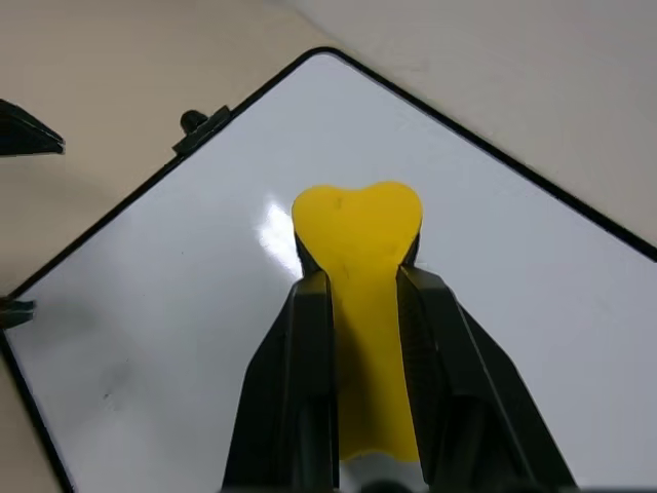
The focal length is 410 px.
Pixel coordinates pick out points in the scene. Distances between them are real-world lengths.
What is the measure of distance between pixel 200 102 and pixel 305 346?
174 mm

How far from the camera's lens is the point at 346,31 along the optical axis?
21.4 centimetres

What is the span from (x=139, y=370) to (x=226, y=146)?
0.339 feet

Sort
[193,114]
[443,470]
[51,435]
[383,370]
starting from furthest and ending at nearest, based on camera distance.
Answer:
[193,114]
[51,435]
[383,370]
[443,470]

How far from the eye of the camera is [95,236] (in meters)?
0.18

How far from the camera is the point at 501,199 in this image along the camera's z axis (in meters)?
0.16

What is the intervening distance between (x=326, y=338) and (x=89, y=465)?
0.12m

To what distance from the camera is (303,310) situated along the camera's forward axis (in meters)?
0.08

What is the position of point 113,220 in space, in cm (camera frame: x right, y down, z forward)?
(-9.4, -1.1, 18.0)

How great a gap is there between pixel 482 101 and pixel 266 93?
0.336 feet

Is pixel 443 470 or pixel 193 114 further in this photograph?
pixel 193 114

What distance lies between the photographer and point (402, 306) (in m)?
0.10

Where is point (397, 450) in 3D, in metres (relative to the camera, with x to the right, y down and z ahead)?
(0.017, 0.048, 0.094)

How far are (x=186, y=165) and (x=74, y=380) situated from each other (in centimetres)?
10.0

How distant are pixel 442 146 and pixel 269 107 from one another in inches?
3.30

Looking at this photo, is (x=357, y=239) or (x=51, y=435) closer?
(x=357, y=239)

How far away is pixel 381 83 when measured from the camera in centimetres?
19.1

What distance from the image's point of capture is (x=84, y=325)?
6.38 inches

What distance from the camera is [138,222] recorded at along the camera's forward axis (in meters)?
0.18

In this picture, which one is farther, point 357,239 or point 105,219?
point 105,219

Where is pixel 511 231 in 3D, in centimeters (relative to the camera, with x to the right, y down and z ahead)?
(7.0, -0.5, 15.1)

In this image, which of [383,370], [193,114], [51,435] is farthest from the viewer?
[193,114]

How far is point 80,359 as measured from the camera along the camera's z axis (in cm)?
15.6
